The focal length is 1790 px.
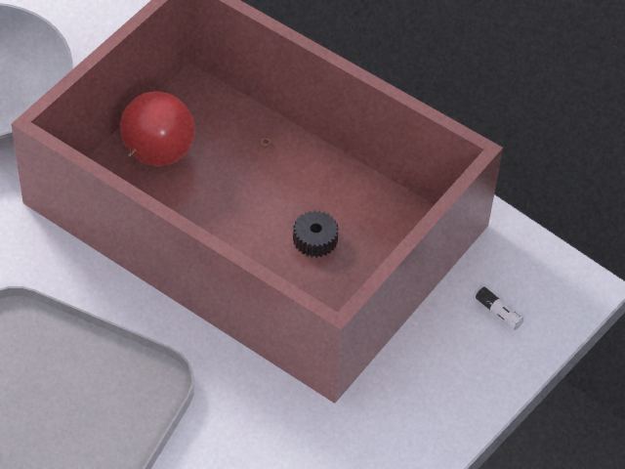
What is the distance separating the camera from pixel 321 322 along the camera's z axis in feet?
5.09

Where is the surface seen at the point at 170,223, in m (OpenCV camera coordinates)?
(-0.128, -0.010, 1.603)

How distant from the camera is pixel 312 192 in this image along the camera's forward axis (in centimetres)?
178.0

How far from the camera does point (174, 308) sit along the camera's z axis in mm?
1693

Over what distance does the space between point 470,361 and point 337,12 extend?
32.18 inches

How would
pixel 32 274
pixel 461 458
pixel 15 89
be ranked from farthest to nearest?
pixel 15 89 → pixel 32 274 → pixel 461 458

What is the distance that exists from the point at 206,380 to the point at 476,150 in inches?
13.04

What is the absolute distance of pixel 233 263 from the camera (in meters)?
1.58

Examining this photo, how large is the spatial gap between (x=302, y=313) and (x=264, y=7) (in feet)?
3.26

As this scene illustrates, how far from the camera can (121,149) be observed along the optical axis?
1.80 m

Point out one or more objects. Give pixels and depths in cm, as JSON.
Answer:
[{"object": "battery", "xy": [499, 308], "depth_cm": 169.0}]

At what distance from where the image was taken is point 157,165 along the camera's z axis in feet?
5.81

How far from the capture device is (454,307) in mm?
1705

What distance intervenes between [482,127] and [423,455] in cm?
78.3

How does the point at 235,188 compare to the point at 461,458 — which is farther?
the point at 235,188

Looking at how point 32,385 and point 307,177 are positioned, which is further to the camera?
point 307,177

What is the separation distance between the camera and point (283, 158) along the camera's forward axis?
1.80 m

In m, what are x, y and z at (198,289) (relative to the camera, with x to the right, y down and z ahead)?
(-0.105, 0.051, 1.653)
